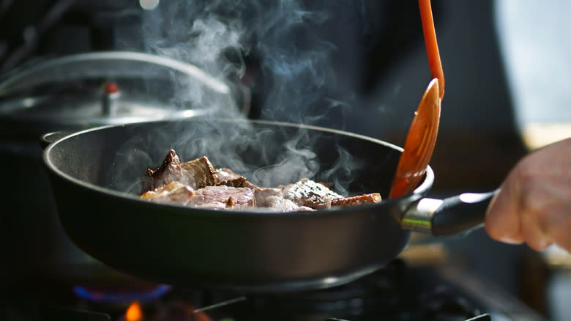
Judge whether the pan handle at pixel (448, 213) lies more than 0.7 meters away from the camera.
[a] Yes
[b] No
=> [b] No
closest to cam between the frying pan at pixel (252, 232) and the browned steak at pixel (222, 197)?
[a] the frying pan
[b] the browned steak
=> [a] the frying pan
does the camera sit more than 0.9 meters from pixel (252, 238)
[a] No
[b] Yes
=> [a] No
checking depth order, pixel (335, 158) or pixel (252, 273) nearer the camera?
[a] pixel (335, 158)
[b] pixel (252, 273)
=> [b] pixel (252, 273)
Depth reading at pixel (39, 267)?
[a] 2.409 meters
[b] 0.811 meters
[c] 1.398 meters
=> [b] 0.811 meters
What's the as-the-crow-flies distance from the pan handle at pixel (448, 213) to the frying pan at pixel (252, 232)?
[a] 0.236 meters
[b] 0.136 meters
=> [b] 0.136 meters
